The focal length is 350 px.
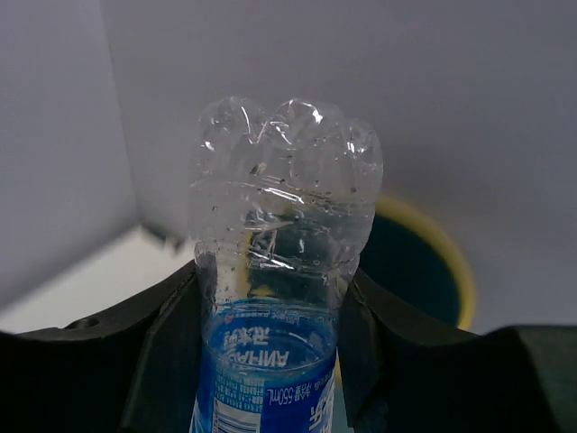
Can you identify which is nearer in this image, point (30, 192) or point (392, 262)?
point (392, 262)

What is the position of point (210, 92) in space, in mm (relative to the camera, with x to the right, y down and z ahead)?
(-119, -197, 534)

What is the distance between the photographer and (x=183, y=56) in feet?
1.72

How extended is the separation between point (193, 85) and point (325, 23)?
24.1 centimetres

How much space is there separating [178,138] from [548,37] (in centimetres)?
53.0

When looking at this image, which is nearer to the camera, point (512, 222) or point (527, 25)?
point (527, 25)

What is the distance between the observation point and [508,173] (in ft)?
1.23

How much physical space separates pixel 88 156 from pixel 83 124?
6.3 cm

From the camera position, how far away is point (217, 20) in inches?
18.23

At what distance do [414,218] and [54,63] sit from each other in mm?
568

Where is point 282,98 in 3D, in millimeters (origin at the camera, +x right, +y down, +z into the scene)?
(-8, -166, 475)

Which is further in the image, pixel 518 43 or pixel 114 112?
pixel 114 112

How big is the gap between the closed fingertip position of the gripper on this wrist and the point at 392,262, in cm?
34.6

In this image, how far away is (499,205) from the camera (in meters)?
0.40

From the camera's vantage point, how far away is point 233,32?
46.1 centimetres

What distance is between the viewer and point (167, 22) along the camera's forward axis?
507 millimetres

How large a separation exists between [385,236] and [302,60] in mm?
244

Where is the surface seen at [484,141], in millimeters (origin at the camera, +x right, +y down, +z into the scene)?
(208, -86, 372)

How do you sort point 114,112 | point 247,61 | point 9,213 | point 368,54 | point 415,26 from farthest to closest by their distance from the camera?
point 114,112 → point 9,213 → point 247,61 → point 368,54 → point 415,26

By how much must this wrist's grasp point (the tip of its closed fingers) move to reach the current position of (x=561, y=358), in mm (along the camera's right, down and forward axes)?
(32, -4, -117)

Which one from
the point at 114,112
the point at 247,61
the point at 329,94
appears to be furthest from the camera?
the point at 114,112

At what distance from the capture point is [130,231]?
73.2 centimetres

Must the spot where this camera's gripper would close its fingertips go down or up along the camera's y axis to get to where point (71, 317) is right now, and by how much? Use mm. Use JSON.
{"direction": "down", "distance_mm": 139}

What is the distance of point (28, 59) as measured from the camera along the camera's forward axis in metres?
0.49

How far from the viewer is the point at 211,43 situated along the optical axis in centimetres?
48.7

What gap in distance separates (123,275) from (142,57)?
0.38 m

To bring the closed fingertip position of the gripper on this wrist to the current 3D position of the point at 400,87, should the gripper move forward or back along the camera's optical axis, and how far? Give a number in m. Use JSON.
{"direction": "forward", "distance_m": 0.241}
